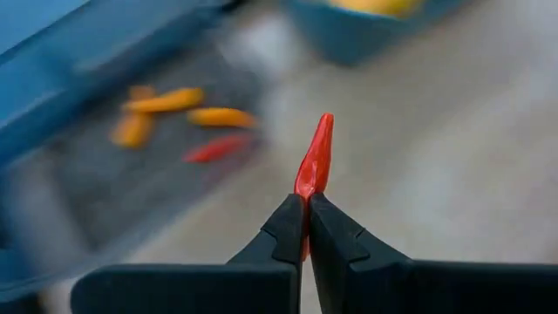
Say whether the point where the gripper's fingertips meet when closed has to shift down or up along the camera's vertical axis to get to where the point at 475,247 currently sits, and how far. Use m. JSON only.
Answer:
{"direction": "down", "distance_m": 0.045}

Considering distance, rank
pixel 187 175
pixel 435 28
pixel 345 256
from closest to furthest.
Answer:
pixel 345 256
pixel 187 175
pixel 435 28

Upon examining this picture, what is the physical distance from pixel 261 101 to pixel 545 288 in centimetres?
23.2

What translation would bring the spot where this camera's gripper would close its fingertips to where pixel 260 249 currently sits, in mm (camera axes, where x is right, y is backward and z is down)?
(-15, 47, 1)

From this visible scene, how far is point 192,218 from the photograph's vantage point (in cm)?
22.7

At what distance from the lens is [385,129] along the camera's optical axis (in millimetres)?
235

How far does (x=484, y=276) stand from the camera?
3.4 cm

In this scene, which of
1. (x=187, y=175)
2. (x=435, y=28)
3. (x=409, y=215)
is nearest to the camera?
(x=409, y=215)

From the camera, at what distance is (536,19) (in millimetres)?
251

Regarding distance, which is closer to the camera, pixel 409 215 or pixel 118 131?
pixel 409 215

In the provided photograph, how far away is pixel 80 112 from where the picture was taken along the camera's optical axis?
255 millimetres

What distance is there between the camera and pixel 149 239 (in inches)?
8.87

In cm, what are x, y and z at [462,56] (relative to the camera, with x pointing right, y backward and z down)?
(16.1, -24.7, -9.1)

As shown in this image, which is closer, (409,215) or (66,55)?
(409,215)

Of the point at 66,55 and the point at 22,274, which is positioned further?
the point at 66,55

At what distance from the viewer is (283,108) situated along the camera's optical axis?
24.8 centimetres

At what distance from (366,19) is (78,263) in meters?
0.276

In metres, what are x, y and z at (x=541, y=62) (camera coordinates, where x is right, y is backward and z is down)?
(0.223, -0.239, -0.083)

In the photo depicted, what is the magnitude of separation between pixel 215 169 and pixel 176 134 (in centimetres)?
5.3

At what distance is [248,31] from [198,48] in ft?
0.169

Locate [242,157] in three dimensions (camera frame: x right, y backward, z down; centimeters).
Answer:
(-3.1, -23.5, -0.2)

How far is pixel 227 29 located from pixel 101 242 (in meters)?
0.222

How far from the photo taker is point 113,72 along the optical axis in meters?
0.251

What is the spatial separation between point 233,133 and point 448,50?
0.205 meters

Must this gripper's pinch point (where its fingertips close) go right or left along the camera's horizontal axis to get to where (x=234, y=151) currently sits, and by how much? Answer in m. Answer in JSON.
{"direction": "left", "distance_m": 0.048}

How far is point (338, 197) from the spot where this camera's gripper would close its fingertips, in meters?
0.119

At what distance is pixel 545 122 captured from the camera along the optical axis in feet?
0.737
